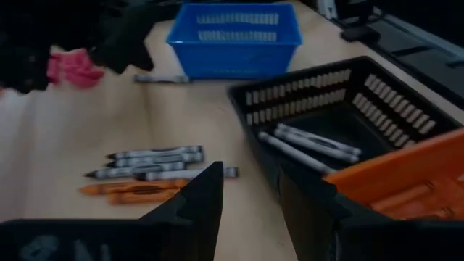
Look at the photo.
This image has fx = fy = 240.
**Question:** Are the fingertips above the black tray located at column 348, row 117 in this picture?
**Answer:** no

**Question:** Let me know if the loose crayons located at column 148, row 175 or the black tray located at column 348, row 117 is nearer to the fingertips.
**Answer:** the loose crayons

